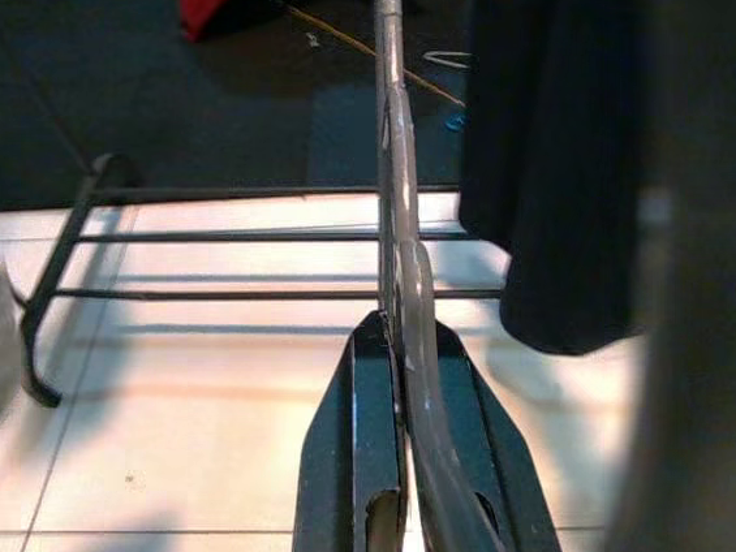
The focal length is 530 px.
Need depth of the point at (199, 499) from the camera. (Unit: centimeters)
78.4 cm.
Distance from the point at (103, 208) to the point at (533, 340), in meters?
0.924 m.
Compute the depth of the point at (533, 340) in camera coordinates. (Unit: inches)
24.4 in.
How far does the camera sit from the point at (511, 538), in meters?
0.066 m.
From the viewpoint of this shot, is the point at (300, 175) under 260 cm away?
Yes.
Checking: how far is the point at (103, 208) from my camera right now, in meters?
1.106 m.
